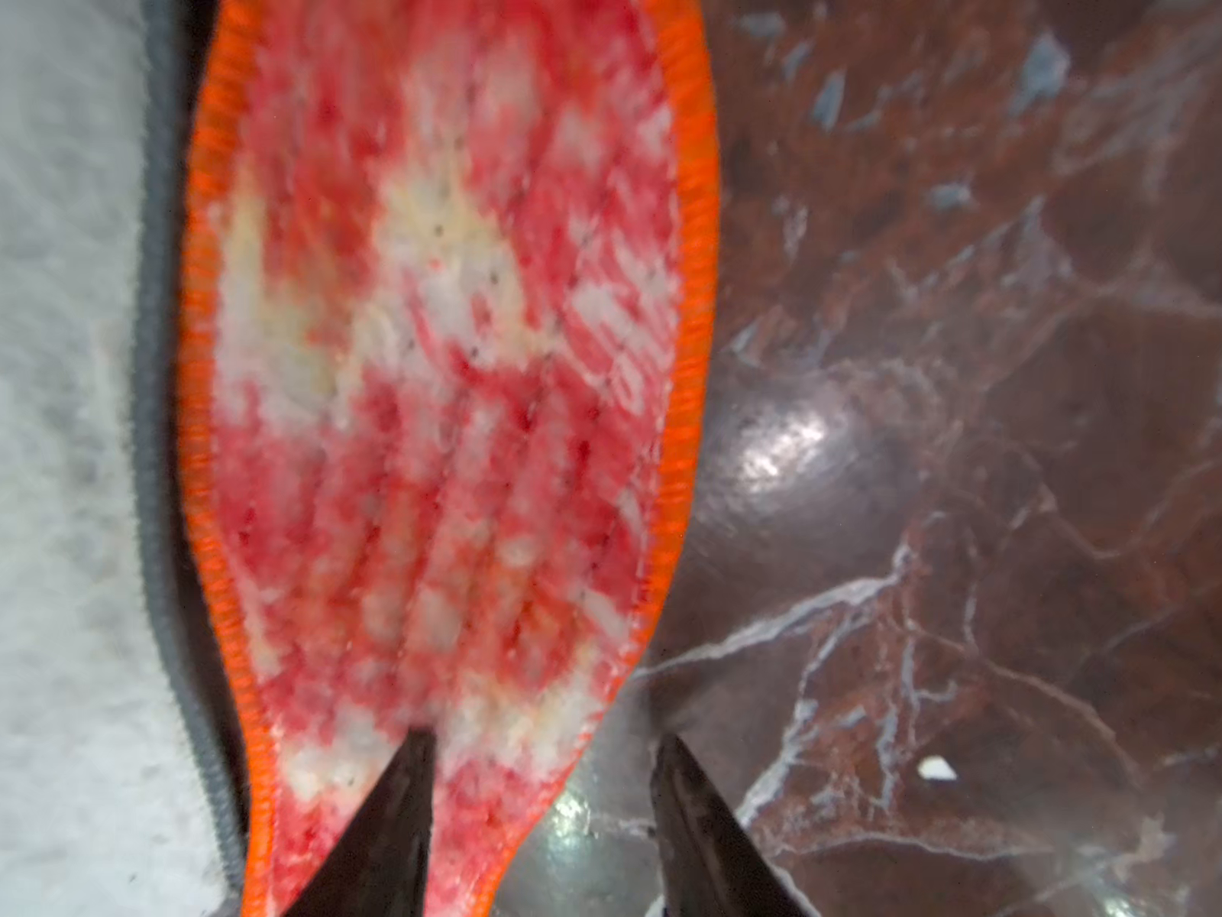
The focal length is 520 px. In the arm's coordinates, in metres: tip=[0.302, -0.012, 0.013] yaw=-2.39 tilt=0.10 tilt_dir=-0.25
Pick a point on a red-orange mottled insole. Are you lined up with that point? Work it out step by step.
Red-orange mottled insole: at (444, 215)
Going straight down, the gripper lands at: (539, 755)
Gap right in the image ≈ -0.011 m
Gap up in the image ≈ 0.085 m
Image right, in the arm's axes = (cos(yaw), sin(yaw)) = (cos(-2.39), sin(-2.39)) = (-0.731, -0.683)
Image up, in the arm's axes = (-sin(yaw), cos(yaw)) = (0.683, -0.731)
Move = gap right × image right + gap up × image up = -0.011 × (-0.731, -0.683) + 0.085 × (0.683, -0.731) = (0.066, -0.055) m
Goal = tip + move = (0.302, -0.012) + (0.066, -0.055) = (0.368, -0.067) m
Length of the move = √(0.066² + (-0.055)²) = 0.086 m
Lined up (within 0.02 m)? 0.086 ≥ 0.02, so no
